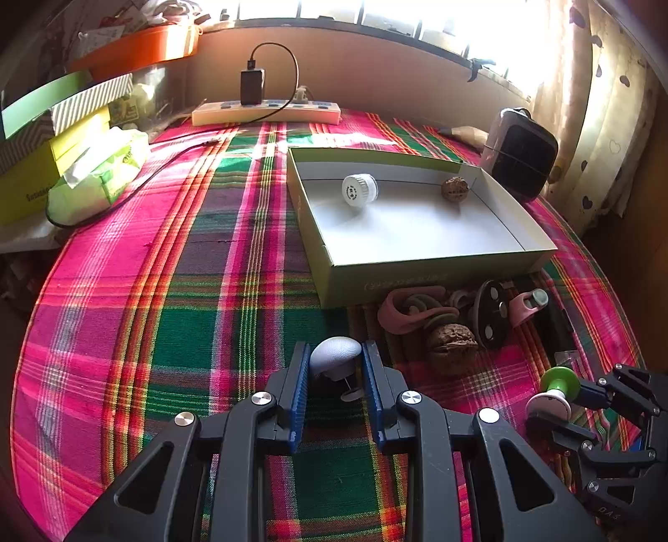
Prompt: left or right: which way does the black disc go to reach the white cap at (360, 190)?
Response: left

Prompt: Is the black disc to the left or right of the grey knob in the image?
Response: right

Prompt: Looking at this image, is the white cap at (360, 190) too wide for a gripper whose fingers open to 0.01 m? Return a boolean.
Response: true

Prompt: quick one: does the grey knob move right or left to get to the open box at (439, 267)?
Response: right

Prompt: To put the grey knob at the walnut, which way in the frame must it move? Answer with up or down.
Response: up

